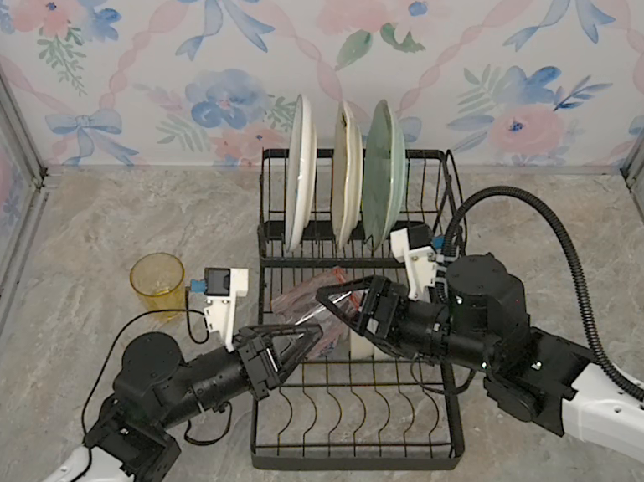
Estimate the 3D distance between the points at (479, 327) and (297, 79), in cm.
65.0
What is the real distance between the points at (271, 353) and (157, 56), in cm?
61.8
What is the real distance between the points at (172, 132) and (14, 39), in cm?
30.9
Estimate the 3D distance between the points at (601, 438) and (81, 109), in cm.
98.8
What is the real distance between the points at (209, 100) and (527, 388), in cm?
78.4
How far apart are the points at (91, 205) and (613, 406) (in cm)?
94.3
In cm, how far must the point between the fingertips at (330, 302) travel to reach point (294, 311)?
4.4
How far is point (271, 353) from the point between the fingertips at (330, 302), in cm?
10.3
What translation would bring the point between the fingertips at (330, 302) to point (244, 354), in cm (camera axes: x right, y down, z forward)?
-9.4, 4.3, -10.1
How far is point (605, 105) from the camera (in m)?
1.16
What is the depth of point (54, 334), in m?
1.00
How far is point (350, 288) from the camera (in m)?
0.69
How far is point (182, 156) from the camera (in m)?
1.24
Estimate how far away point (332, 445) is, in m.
0.88
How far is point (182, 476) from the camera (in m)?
0.86
